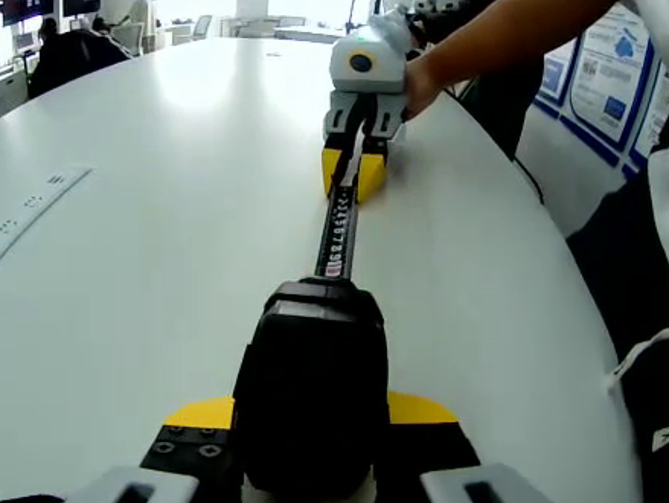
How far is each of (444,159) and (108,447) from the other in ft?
1.56

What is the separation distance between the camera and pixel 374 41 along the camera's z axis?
0.26m

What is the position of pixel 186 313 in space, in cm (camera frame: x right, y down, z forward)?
(-9.0, 3.8, 18.0)

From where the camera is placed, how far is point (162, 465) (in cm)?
6.0

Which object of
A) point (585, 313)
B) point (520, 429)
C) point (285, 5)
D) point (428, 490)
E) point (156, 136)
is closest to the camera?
point (428, 490)

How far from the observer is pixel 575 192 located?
1600 mm

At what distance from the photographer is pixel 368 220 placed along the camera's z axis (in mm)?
282

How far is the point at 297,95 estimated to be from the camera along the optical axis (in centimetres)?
57.0

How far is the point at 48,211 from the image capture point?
22.2 centimetres

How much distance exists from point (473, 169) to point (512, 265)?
0.661ft

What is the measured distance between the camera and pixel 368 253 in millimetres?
249

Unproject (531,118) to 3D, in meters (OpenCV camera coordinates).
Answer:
(1.591, -1.065, 2.080)

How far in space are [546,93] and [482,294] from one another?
257.1cm

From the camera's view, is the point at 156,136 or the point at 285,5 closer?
the point at 156,136

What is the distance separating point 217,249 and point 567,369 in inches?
11.17

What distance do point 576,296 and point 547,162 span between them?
7.177 feet

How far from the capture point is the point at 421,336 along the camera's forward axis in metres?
0.20

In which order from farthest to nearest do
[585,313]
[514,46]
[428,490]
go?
1. [514,46]
2. [585,313]
3. [428,490]

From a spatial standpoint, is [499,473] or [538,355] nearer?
[499,473]

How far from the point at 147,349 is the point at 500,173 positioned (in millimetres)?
492

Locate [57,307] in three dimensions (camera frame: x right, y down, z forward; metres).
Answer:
(-0.188, 0.038, 0.156)

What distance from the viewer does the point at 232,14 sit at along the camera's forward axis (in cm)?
404.7

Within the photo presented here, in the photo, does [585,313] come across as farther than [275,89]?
No
